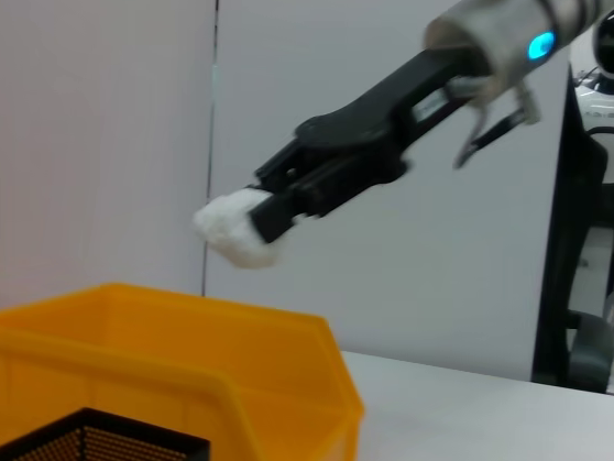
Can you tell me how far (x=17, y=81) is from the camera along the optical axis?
526 millimetres

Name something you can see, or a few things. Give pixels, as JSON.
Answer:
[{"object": "paper ball", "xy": [234, 226]}]

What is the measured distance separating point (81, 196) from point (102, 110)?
3.28 inches

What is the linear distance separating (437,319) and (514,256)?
11.1cm

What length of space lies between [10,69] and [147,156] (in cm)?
20.0

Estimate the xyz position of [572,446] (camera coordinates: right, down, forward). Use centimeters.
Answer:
(22.5, 18.3, 57.0)

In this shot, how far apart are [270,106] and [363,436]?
1.339 ft

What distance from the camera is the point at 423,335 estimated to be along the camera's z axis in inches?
30.60

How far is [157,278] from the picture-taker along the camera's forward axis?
0.749 metres

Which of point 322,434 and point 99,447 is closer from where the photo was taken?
point 99,447

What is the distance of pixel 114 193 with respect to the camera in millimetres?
656

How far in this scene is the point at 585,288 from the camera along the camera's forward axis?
2.368 meters

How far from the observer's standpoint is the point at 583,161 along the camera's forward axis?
1440mm

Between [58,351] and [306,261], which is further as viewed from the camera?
[306,261]

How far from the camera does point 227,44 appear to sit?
804 millimetres

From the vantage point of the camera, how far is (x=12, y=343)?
387 mm

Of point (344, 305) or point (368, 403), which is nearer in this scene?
point (368, 403)

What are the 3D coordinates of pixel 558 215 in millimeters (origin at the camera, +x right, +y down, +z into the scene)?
(538, -33, 1449)
